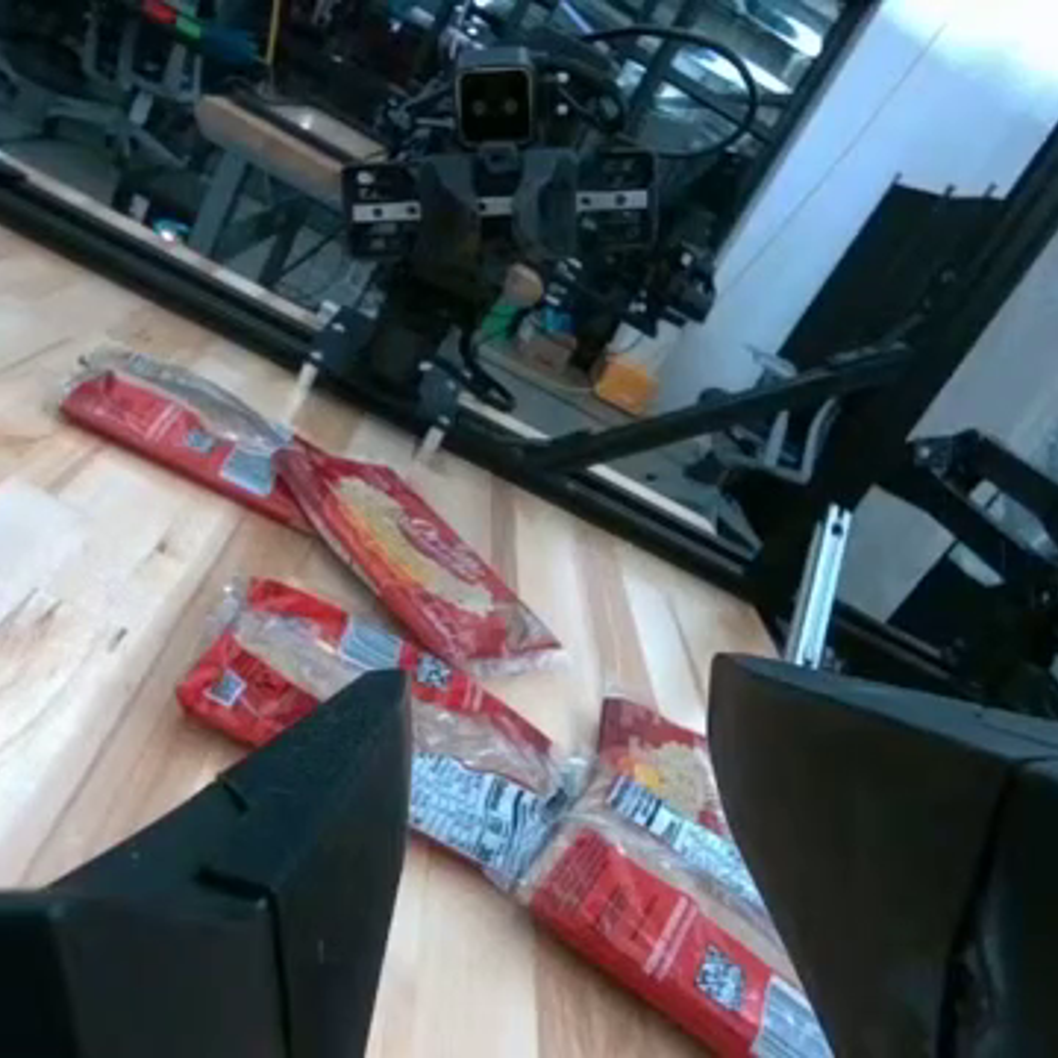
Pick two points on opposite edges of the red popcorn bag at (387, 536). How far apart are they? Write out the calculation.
Actual span ≈ 17.7 cm
Endpoints: (299, 448), (518, 666)
Span in the image = √((518 - 299)² + (666 - 448)²) = 309 px
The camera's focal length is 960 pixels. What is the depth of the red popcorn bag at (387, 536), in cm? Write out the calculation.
Depth = focal length · actual span / span in the image = 960 · 17.7 / 309 = 55.0 cm
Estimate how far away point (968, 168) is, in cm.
301.6
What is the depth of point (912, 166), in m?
3.064
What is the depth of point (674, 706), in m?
0.581
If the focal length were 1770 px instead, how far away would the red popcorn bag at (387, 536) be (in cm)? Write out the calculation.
Depth = focal length · actual span / span in the image = 1770 · 17.7 / 309 = 101.4 cm
